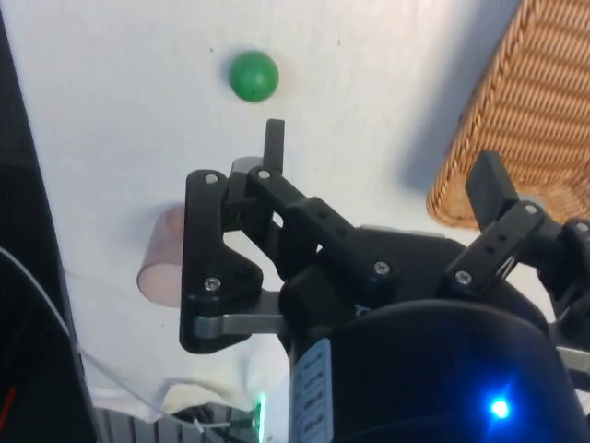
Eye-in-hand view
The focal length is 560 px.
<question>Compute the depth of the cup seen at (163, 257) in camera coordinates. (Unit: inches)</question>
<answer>21.8 inches</answer>
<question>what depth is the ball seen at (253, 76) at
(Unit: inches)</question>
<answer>18.8 inches</answer>
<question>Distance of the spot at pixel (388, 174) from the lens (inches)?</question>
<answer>23.4 inches</answer>
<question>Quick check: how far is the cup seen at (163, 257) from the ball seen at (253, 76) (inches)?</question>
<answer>7.8 inches</answer>
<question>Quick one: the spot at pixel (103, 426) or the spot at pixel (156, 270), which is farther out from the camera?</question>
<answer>the spot at pixel (103, 426)</answer>
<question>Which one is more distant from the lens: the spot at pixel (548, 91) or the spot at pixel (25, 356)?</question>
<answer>the spot at pixel (25, 356)</answer>
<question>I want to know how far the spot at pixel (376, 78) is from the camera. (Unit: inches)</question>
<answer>20.5 inches</answer>
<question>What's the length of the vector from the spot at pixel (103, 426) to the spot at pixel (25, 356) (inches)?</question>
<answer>12.1 inches</answer>
